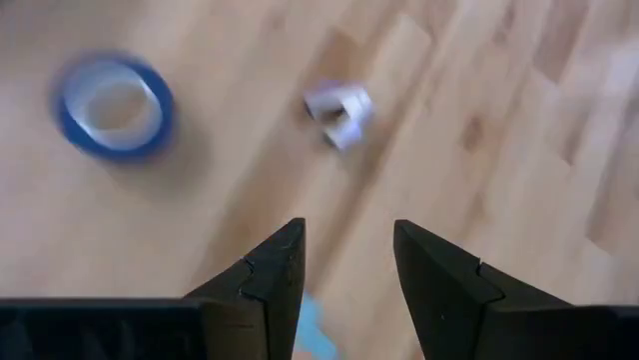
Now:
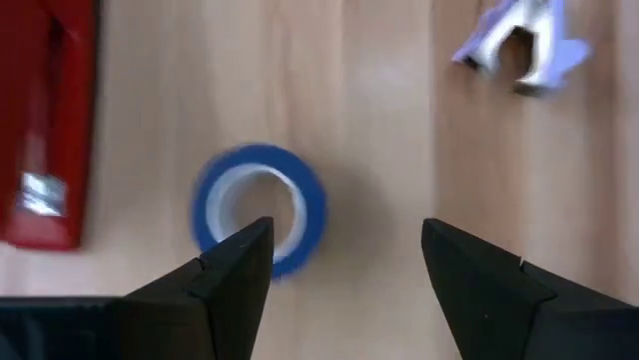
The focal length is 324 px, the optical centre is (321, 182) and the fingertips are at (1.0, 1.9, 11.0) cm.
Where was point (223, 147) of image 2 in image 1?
[110, 49]
